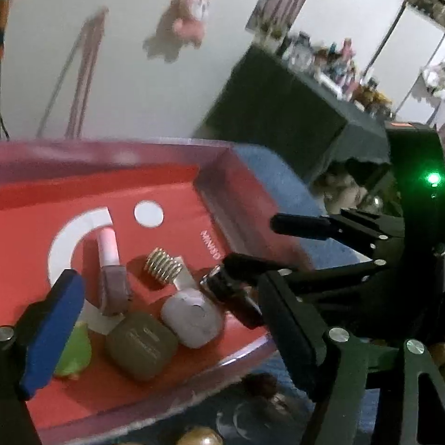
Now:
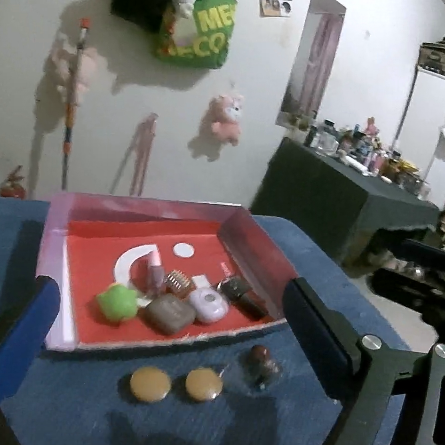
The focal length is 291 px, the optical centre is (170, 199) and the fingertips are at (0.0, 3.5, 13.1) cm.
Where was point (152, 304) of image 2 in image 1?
[112, 336]
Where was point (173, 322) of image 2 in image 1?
[148, 364]
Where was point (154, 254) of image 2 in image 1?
[106, 232]
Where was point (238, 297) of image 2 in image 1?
[232, 296]
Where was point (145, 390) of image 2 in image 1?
out of view
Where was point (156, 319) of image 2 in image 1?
[123, 361]
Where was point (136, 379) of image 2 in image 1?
out of view
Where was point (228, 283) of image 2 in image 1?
[217, 276]
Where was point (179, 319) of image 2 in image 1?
[156, 358]
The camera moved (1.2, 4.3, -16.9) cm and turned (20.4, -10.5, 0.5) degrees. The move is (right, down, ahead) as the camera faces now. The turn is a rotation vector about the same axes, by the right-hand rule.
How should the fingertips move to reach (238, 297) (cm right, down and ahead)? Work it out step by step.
Match in image 1: (232, 296)
Lens distortion: small
Corrected for the turn = (232, 296) rotated by (-20.4, 10.5, -0.5) degrees = (315, 445)
Shift in y = 445 - 297 = 148 px
Pixels from centre = 445 - 199 = 246 px
Depth = (focal length · move down - pixels from centre · move ahead) / shift = (291 · 4.3 - 246 · (-16.9)) / 148 = (1251.3 - (-4157.4)) / 148 = 5408.7 / 148 = 36.5 cm
Right of the camera ≈ 9.2 cm
Down from the camera ≈ 13.2 cm
From the fingertips = (right, down, depth) - fingertips = (9.2, 13.2, 36.5) - (0.0, 3.5, 13.1) = (9.2, 9.7, 23.4) cm
Would closing now pinch that exact spot? no
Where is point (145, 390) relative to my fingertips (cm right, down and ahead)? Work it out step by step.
Match in image 1: out of view, so can't triangulate
Depth ≈ 22.3 cm
Right of the camera ≈ -2.3 cm
Down from the camera ≈ 17.4 cm
From the fingertips = (right, down, depth) - fingertips = (-2.3, 17.4, 22.3) - (0.0, 3.5, 13.1) = (-2.3, 13.9, 9.2) cm
Would closing now pinch that exact spot? no
